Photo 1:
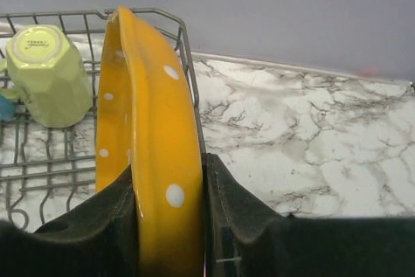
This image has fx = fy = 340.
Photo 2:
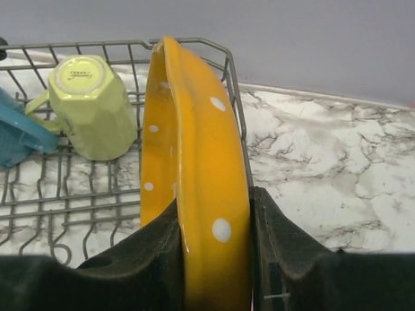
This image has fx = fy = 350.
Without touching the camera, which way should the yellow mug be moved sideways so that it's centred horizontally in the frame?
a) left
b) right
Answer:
b
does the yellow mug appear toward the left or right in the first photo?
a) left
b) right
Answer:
a
